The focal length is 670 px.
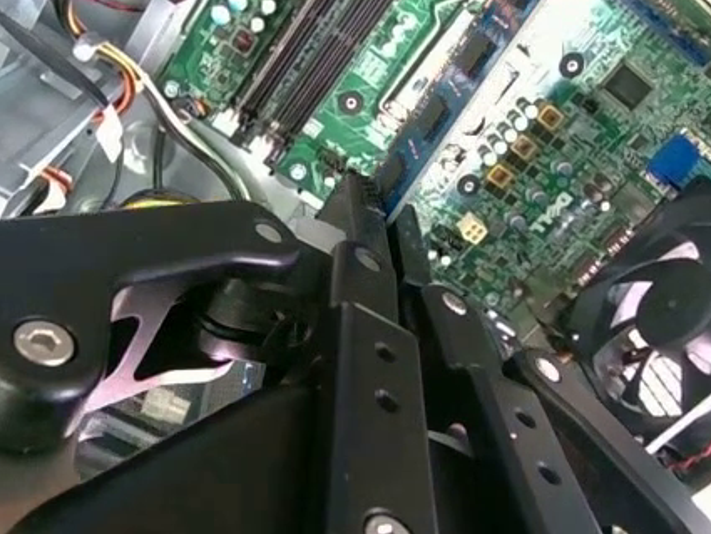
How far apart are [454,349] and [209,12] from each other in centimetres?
23.3

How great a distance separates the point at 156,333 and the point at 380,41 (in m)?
0.232

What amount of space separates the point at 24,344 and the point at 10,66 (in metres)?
0.209

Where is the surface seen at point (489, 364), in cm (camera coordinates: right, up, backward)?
(2.3, -1.7, -11.6)

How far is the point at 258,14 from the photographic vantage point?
0.954ft

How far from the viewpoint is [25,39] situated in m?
0.230

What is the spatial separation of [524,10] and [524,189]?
19.9 centimetres

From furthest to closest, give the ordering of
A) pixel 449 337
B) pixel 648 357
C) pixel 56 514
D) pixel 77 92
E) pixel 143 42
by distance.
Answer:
pixel 143 42 > pixel 648 357 > pixel 77 92 > pixel 449 337 > pixel 56 514

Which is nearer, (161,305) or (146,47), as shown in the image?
(161,305)

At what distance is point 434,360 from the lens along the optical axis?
114 mm

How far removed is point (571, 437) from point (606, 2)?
254 millimetres

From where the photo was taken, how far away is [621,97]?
325 mm

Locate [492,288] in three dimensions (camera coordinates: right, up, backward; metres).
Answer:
(0.076, -0.012, -0.374)

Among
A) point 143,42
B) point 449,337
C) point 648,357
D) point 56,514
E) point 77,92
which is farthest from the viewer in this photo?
point 143,42

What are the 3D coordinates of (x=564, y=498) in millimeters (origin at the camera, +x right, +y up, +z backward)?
(26, -29, -84)

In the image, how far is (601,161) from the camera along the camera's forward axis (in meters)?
0.342

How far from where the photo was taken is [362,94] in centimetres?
31.6

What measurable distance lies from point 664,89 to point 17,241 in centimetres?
32.0

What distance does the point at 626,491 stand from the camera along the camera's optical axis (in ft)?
0.340

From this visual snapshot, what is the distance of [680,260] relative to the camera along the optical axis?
0.282 m

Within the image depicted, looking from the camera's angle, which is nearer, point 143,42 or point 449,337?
point 449,337

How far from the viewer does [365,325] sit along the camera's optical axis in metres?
0.101

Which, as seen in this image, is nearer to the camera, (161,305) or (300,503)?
(300,503)
